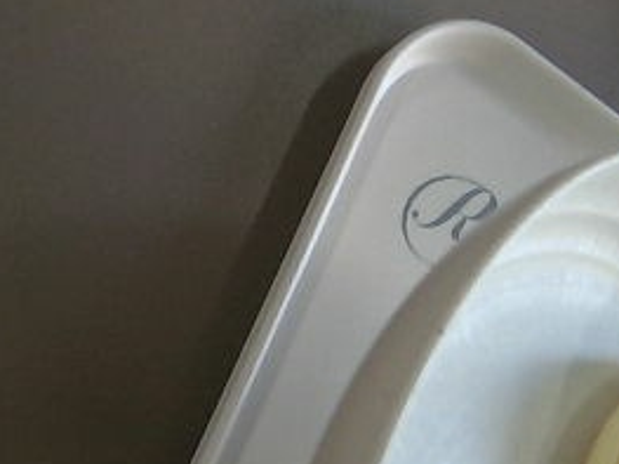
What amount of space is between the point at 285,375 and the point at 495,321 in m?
0.092

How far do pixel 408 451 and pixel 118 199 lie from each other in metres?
0.109

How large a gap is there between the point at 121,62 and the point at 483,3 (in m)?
0.116

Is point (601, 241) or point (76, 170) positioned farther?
point (76, 170)

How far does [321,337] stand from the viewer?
29.1 cm

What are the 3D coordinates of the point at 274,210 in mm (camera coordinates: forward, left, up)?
(288, 9, 6)

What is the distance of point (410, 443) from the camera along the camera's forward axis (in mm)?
190

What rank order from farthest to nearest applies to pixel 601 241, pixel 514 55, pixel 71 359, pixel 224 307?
pixel 514 55, pixel 224 307, pixel 71 359, pixel 601 241

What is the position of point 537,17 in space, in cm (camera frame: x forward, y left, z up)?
(33.8, -6.7, 6.4)

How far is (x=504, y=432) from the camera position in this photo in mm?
209

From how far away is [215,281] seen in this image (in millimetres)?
278

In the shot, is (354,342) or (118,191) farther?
(354,342)

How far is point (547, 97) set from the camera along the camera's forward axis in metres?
0.334

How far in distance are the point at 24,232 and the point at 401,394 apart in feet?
0.424

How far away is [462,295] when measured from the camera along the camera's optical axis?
167 mm

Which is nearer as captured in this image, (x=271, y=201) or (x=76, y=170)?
(x=76, y=170)

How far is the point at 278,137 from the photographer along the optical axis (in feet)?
0.950

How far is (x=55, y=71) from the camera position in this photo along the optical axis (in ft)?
0.853

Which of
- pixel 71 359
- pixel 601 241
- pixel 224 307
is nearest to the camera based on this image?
pixel 601 241

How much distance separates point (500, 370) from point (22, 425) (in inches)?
4.41

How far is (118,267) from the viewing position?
0.265 meters

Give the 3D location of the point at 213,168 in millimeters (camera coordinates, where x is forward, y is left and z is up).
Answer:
(280, 25, 16)

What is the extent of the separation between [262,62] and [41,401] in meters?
0.105
